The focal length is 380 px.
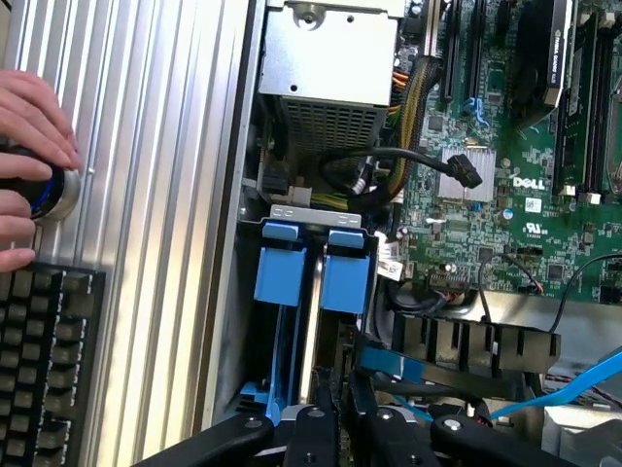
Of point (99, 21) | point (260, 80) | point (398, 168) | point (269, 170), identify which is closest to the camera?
point (260, 80)

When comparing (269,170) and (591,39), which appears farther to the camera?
(591,39)

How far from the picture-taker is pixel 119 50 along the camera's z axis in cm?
36.5

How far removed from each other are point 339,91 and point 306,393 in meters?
0.146

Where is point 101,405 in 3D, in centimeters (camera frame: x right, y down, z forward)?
(-18.9, 15.2, 34.3)

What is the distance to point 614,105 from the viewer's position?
319 millimetres

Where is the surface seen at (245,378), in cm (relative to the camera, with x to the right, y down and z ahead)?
(-4.0, 8.8, 23.8)

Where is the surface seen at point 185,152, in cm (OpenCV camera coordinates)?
(-11.7, -8.0, 35.7)

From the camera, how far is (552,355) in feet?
0.783

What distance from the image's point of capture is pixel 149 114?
0.360 m

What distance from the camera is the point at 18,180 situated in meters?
0.307

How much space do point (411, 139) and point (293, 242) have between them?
113mm

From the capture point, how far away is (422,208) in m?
0.322

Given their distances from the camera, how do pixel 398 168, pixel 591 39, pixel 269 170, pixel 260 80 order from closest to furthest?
pixel 260 80 → pixel 269 170 → pixel 398 168 → pixel 591 39

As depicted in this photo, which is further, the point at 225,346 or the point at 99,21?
the point at 99,21

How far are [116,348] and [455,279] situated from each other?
0.306 m

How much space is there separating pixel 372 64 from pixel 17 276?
1.075 ft

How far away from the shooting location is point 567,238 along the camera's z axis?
317 mm

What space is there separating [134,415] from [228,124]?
11.04 inches

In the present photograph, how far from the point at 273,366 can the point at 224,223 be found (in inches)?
3.37

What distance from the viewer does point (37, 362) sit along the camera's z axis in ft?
1.024

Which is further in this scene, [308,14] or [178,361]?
[178,361]

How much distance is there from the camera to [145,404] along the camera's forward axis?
34.3cm
